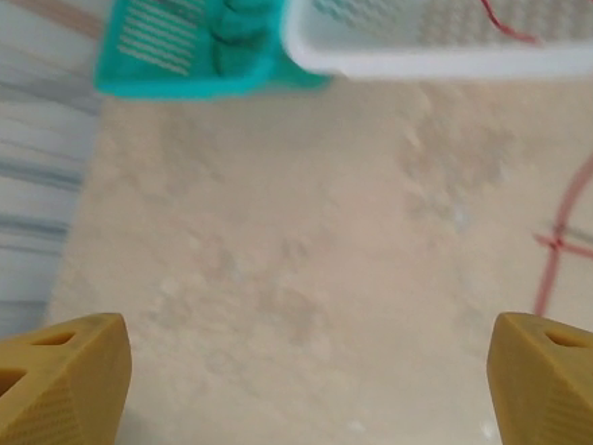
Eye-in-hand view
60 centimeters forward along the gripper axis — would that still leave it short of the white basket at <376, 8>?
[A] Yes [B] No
B
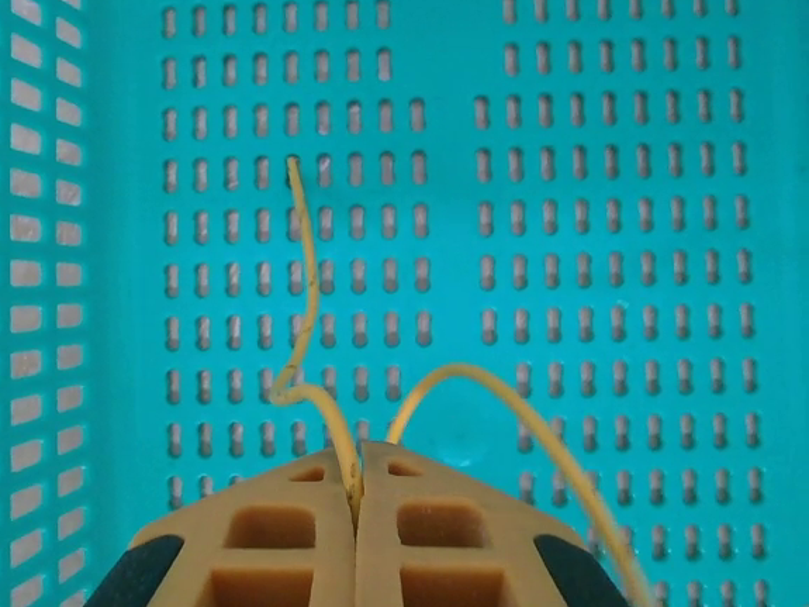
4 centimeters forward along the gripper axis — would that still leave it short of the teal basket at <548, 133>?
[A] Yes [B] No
A
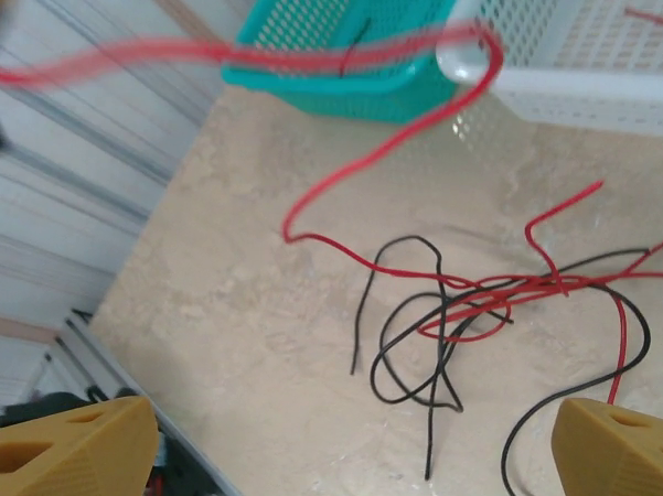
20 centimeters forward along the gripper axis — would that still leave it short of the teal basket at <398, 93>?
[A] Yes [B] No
A
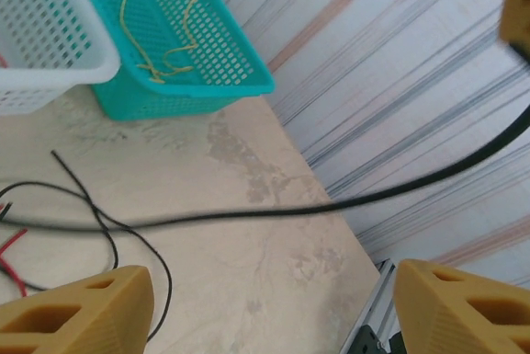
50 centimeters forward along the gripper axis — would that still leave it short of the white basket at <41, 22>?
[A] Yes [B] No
B
